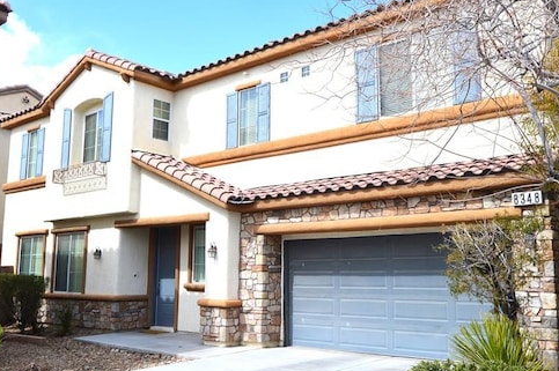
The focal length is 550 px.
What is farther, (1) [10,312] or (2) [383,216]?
(1) [10,312]

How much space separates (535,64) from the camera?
617 cm

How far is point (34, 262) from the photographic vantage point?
1890cm

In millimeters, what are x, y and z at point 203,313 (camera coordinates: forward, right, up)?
(12596, -1717, -2903)

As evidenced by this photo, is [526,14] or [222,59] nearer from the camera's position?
[526,14]

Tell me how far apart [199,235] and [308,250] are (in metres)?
3.69

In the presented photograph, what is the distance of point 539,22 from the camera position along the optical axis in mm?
7206

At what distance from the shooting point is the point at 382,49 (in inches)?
323

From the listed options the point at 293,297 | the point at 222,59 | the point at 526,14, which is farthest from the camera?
the point at 222,59

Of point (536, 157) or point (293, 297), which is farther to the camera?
point (293, 297)

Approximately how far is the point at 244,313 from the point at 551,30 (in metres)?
8.52

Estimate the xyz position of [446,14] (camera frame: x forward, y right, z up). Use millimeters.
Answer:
(6778, 2068, 2124)

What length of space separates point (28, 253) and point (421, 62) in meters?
16.4

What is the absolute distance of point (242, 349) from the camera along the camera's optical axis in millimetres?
11624

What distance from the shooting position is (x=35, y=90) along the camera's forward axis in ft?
89.4

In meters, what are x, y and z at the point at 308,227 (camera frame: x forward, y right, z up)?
(11.36, 0.60, -0.86)

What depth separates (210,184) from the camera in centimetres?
1306

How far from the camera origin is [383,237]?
10.9m

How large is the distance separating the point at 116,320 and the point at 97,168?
4.26 metres

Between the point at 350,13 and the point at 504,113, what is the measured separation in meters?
4.30

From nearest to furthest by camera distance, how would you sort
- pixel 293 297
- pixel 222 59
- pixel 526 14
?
pixel 526 14
pixel 293 297
pixel 222 59

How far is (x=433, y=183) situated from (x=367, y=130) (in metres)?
2.94

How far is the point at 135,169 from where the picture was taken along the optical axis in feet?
48.9
